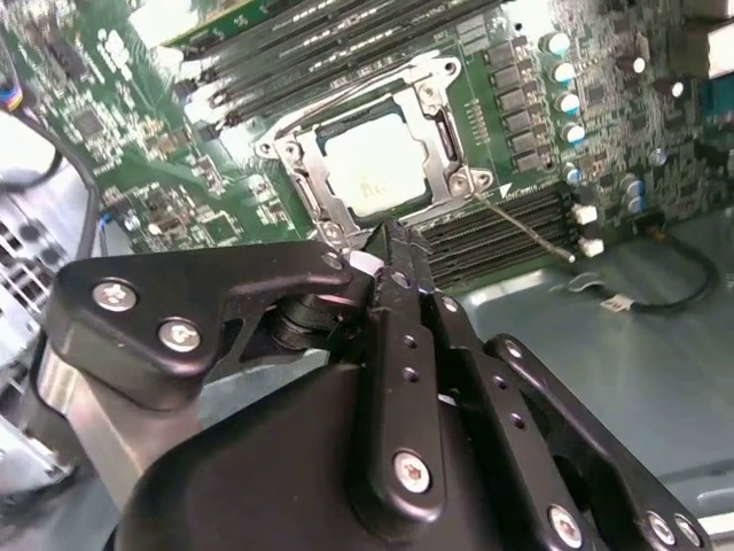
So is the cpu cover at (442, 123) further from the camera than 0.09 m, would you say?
Yes.
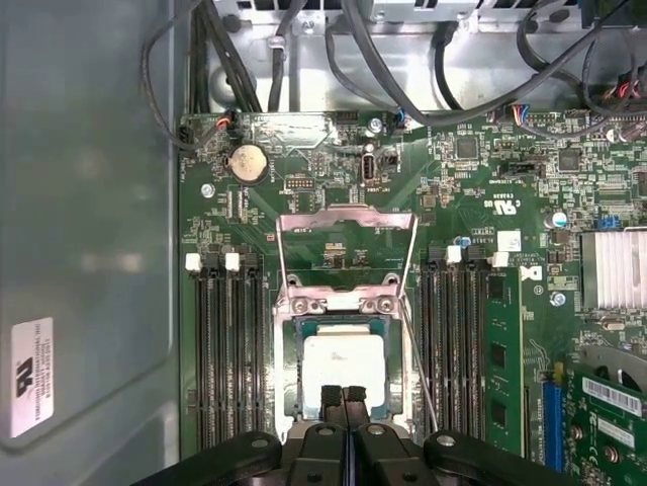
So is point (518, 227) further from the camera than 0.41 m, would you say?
No.
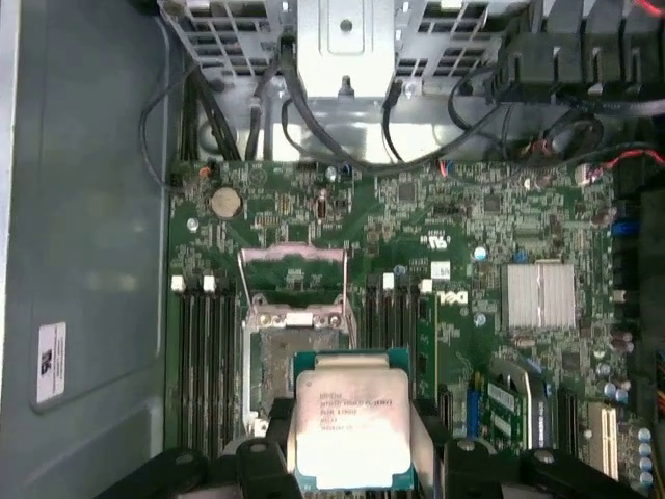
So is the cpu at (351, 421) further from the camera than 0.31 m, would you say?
No.
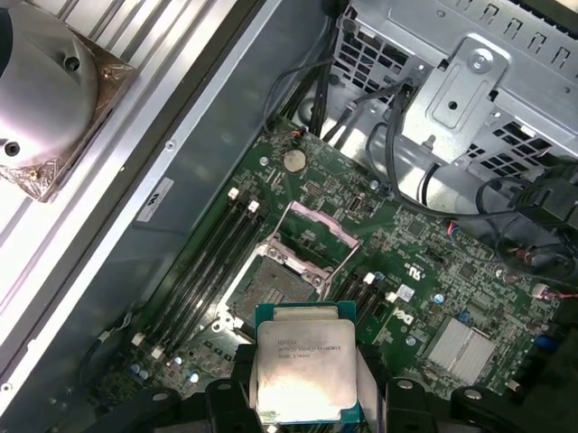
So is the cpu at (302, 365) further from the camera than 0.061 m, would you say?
Yes.
